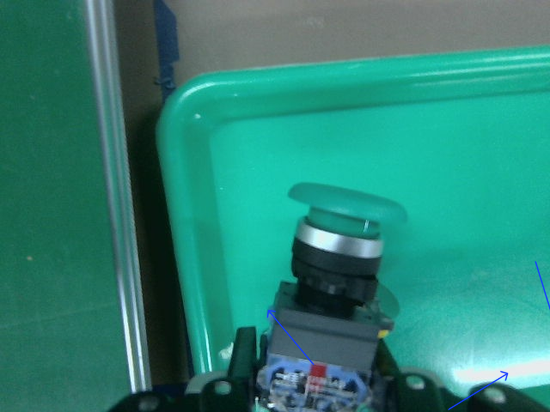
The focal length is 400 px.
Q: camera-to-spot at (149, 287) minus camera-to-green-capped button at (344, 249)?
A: about 99 mm
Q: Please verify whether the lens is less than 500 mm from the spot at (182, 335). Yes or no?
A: yes
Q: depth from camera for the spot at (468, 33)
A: about 195 mm
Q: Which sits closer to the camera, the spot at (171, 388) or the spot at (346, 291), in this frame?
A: the spot at (346, 291)
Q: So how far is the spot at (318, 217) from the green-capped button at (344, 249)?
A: about 14 mm
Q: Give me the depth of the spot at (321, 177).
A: about 210 mm
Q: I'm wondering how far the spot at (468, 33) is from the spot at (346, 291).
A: about 151 mm
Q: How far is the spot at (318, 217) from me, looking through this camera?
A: about 130 mm
